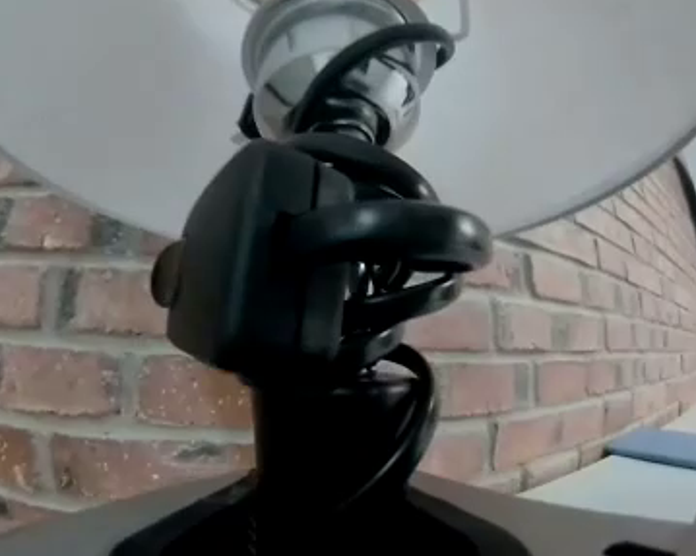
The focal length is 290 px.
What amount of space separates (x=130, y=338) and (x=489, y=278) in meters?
0.312

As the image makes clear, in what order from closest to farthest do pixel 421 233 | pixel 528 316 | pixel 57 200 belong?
pixel 421 233 → pixel 57 200 → pixel 528 316

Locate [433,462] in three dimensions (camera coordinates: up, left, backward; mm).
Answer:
(-152, -77, -217)

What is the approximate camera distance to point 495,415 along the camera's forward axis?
0.825ft

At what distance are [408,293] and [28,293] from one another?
0.248m

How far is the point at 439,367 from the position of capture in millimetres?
239

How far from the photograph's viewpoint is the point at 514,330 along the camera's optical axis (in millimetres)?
283

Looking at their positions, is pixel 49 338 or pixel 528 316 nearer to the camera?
pixel 49 338

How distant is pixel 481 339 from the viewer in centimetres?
26.3

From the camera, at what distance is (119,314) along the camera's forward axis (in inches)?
6.34

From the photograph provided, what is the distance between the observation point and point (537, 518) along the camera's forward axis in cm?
5.6

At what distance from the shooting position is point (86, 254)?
161 millimetres

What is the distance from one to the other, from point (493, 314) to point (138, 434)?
1.035 ft

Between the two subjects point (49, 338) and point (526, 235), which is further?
point (526, 235)

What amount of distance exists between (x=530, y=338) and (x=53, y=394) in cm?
42.5

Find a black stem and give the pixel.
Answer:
(324, 467)

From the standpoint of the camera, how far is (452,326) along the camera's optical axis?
0.254 metres

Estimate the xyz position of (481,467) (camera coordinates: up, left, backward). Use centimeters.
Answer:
(-17.2, -13.2, -23.4)
